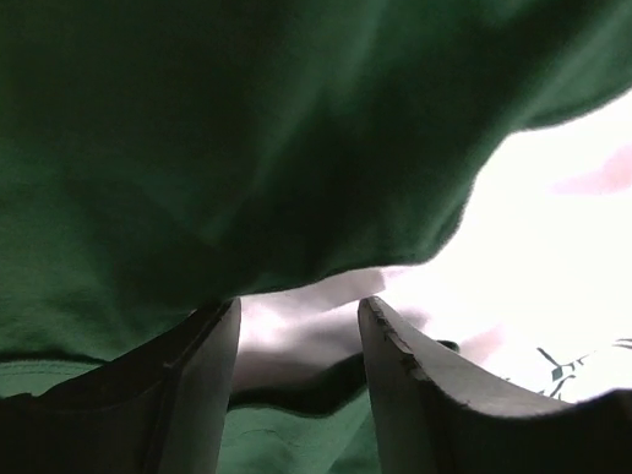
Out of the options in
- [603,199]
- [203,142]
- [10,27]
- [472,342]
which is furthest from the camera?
[472,342]

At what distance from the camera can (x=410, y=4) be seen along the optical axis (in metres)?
0.09

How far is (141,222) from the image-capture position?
11.7cm

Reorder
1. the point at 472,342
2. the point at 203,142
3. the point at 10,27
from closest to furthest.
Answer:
1. the point at 10,27
2. the point at 203,142
3. the point at 472,342

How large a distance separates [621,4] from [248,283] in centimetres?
10.5

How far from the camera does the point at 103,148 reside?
0.331 feet

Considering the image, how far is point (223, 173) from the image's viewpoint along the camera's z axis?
4.30 inches

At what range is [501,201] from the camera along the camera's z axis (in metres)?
0.14

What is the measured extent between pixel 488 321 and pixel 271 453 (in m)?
0.09

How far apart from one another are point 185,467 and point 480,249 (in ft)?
0.34

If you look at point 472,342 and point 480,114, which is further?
point 472,342

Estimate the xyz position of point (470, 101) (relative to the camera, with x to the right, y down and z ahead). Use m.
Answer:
(0.035, -0.031, 0.109)

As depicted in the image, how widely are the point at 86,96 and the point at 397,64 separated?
0.213 ft

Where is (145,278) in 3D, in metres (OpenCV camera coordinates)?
(-0.046, 0.011, 0.127)

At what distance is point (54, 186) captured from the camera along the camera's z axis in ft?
0.34

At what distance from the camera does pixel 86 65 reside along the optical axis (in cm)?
9.1

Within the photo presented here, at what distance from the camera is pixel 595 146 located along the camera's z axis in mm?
130

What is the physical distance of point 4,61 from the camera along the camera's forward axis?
0.09 meters

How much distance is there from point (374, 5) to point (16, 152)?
7.8 centimetres

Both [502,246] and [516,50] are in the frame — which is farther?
[502,246]

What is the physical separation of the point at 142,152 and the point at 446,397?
0.08 metres

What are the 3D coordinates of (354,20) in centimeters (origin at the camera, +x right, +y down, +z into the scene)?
(0.7, -4.2, 9.2)

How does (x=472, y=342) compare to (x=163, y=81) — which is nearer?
(x=163, y=81)
